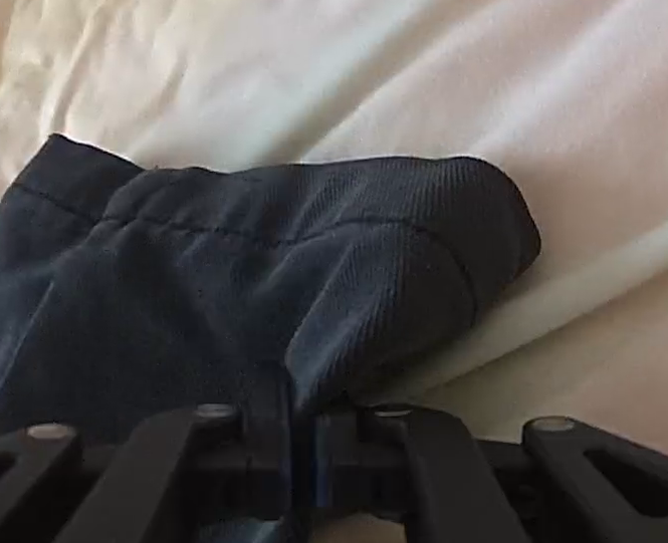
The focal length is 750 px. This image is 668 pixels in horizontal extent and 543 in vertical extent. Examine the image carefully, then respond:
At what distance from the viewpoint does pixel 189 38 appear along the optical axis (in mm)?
280

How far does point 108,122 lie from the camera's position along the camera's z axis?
0.963 ft

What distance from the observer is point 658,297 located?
0.135 meters

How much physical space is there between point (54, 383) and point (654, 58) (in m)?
0.163

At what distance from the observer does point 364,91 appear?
0.681ft

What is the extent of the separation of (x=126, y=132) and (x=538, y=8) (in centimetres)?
17.0

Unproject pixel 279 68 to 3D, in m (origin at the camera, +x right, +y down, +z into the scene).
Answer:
(-0.017, -0.066, 0.238)

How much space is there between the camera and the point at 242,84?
24.7 cm

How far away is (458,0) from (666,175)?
84mm

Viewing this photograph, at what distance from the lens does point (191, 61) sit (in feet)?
0.893

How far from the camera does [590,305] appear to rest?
14.3 cm

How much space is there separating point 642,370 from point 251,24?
18.6 cm

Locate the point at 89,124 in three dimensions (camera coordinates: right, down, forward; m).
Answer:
(-0.104, -0.061, 0.302)

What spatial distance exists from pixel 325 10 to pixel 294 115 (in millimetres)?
40

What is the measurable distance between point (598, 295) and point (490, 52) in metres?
0.075

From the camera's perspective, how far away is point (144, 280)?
0.583 ft

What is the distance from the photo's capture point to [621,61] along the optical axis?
16.0 cm

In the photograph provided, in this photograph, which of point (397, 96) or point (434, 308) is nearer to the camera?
point (434, 308)

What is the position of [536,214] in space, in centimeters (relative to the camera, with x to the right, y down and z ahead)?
(4.4, -1.2, 15.8)
